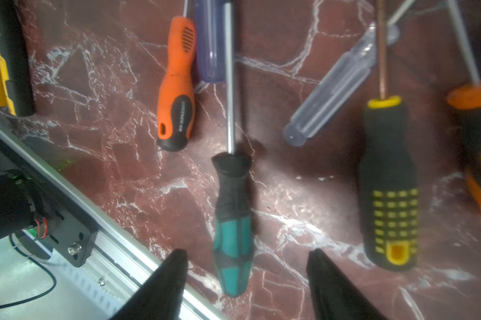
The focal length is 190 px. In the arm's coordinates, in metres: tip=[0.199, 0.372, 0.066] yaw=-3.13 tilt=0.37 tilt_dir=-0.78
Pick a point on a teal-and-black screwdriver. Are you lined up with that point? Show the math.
Teal-and-black screwdriver: at (232, 241)
Where the gripper would land: (265, 206)
Gap right in the picture: about -0.016 m
Gap up in the picture: about -0.010 m
Picture right, in the arm's axes = (cos(yaw), sin(yaw)) = (cos(-3.13), sin(-3.13)) = (-1.000, -0.012)
Picture up, in the arm's axes = (-sin(yaw), cos(yaw)) = (0.012, -1.000)
Move = gap right * picture right + gap up * picture up = -0.016 * (-1.000, -0.012) + (-0.010) * (0.012, -1.000) = (0.016, 0.010) m
Goal = tip + move = (0.199, 0.372) + (0.016, 0.010) = (0.215, 0.382) m
Length of the move = sqrt(0.016^2 + 0.010^2) = 0.019 m
Lined up (within 0.02 m)? 0.019 < 0.02, so yes
